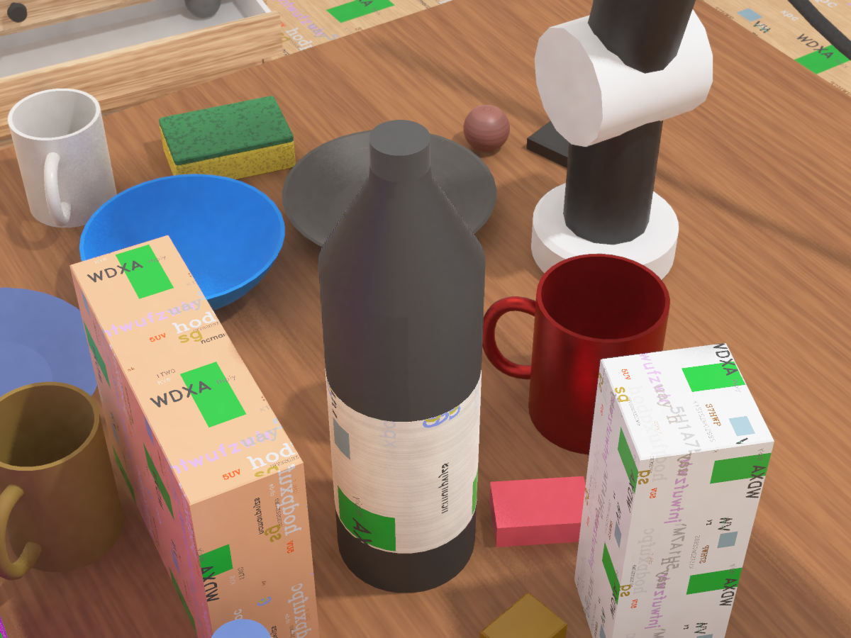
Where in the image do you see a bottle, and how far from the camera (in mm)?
[403,369], 721 mm

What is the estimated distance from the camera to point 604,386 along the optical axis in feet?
2.386

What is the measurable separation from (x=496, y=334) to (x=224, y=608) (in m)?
0.349

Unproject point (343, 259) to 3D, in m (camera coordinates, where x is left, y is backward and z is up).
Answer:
(0.042, -0.701, 0.030)

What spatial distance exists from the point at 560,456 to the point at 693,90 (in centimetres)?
27.1

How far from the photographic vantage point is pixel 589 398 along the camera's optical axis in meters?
0.899

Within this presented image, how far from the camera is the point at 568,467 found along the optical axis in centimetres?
92.8

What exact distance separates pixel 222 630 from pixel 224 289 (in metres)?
0.427

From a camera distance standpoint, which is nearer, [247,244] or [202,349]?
[202,349]

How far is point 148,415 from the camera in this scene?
0.729 meters

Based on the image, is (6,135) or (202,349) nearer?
(202,349)

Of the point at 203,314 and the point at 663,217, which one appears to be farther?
the point at 663,217

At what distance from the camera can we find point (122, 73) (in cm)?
198.0

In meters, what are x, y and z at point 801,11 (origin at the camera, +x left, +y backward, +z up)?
(-0.267, -0.983, 0.218)

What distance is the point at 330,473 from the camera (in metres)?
0.925

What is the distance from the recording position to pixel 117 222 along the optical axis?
1072 mm

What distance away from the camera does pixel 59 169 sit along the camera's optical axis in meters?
1.076

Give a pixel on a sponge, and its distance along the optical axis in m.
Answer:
(229, 140), 1.147 m

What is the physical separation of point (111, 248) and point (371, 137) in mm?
444
